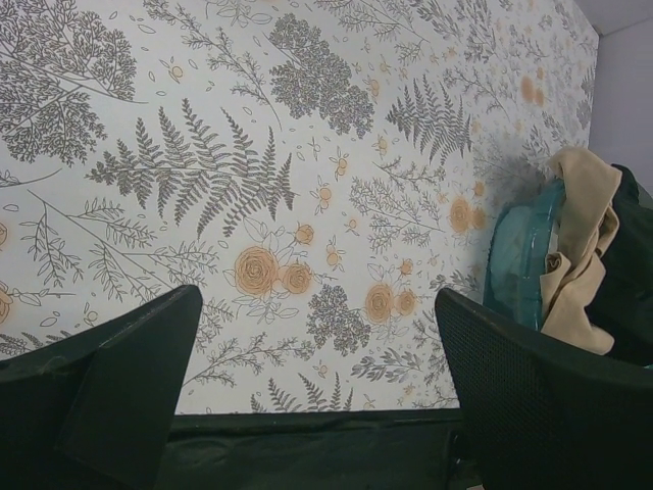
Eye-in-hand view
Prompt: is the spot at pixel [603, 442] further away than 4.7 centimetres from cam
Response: Yes

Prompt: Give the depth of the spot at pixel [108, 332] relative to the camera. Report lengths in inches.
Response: 3.8 inches

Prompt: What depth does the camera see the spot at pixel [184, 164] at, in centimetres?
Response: 29.0 centimetres

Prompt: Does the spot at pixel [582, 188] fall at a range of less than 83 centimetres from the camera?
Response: Yes

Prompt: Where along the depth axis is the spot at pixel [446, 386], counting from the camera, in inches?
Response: 19.0 inches

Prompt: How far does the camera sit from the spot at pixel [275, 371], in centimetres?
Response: 33.7 centimetres

